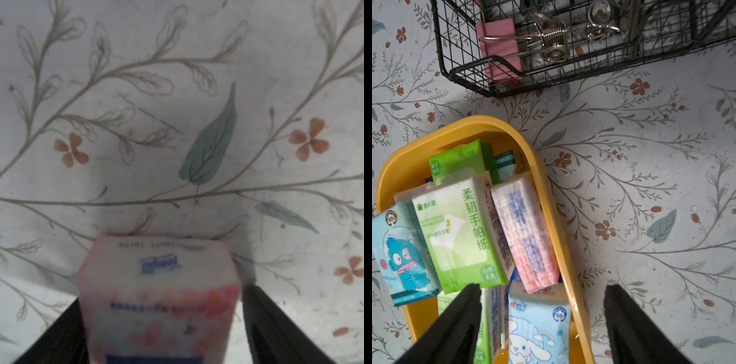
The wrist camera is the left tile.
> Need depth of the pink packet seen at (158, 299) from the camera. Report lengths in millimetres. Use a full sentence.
The pink packet seen at (158, 299) sits 62 mm from the camera.
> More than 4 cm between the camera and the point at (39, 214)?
Yes
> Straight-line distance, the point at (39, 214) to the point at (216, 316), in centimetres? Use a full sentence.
Measured point to point, the point at (39, 214) and the point at (216, 316) are 7.7 cm apart.
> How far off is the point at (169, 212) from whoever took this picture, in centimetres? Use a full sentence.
The point at (169, 212) appears at a camera distance of 8.3 cm.
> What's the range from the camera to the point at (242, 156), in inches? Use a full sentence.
The camera sees the point at (242, 156) at a depth of 3.0 in.
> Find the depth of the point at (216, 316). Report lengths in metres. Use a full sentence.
The distance between the lens and the point at (216, 316) is 0.066 m.
